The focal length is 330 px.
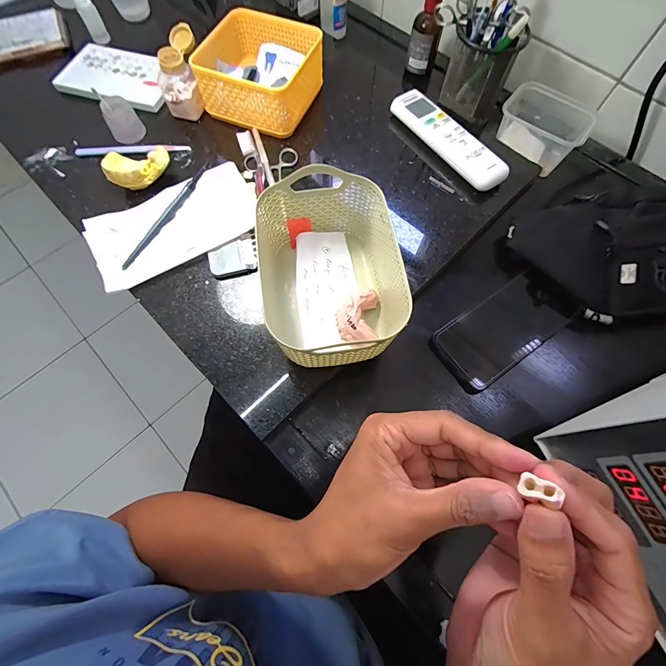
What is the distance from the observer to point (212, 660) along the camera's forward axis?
229 millimetres

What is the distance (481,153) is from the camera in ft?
1.33

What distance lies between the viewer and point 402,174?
0.42 meters

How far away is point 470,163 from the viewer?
400 millimetres

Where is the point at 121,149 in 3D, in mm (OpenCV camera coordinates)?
(-273, -236, 428)

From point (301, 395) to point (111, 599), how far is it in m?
0.19

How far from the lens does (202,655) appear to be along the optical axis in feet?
0.74

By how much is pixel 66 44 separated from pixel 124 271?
42.7 cm

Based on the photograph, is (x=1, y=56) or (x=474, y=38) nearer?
(x=474, y=38)

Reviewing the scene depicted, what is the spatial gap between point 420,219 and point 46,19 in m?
0.65

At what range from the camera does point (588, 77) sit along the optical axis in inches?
17.95

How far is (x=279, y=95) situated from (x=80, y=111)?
1.000 feet

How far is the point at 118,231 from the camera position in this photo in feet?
1.27

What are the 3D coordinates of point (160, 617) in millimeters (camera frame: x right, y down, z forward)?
(-129, 212, 249)

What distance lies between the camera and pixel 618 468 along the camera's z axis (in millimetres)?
241

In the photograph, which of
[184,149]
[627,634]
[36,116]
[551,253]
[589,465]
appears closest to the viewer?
[627,634]

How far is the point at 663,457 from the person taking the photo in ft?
0.70

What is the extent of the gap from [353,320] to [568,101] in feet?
1.36

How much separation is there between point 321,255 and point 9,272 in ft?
5.02

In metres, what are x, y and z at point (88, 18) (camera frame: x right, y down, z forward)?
(-0.346, -0.444, 0.470)

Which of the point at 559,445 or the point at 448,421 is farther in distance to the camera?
the point at 559,445

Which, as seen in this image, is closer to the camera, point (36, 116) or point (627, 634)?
point (627, 634)

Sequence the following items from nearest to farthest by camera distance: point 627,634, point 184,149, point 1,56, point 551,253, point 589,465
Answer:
point 627,634 < point 589,465 < point 551,253 < point 184,149 < point 1,56
